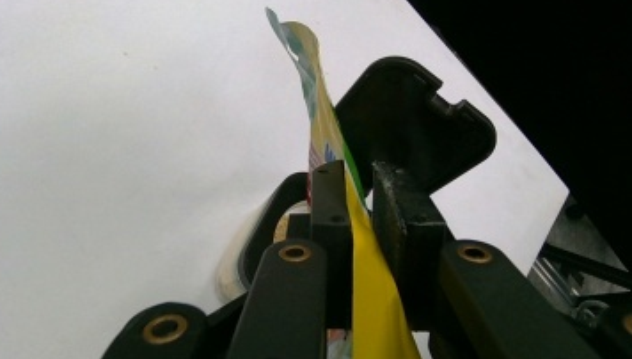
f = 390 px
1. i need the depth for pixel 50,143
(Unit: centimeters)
24.4 cm.
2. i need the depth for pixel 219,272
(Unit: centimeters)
26.0 cm.
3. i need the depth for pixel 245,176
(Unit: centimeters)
29.2 cm.
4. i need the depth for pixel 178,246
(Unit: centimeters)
25.5 cm.
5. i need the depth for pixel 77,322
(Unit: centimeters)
21.8 cm.
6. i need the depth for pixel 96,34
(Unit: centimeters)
28.2 cm.
